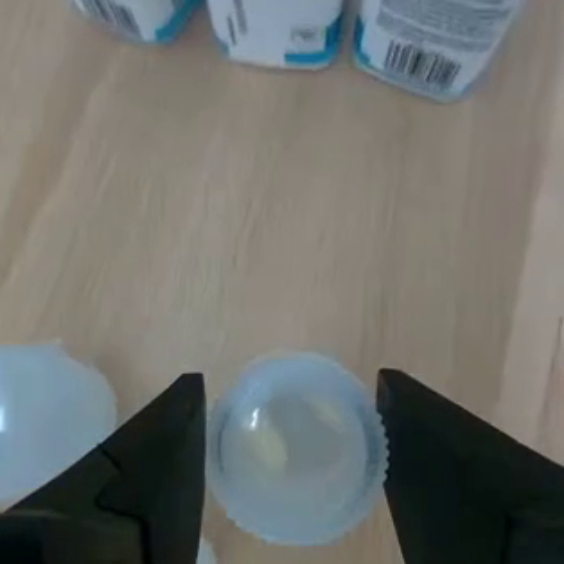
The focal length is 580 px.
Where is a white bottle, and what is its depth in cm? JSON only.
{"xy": [435, 17], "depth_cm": 13.3}
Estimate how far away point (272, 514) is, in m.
0.094
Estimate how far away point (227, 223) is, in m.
0.166
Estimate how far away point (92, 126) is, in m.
0.175
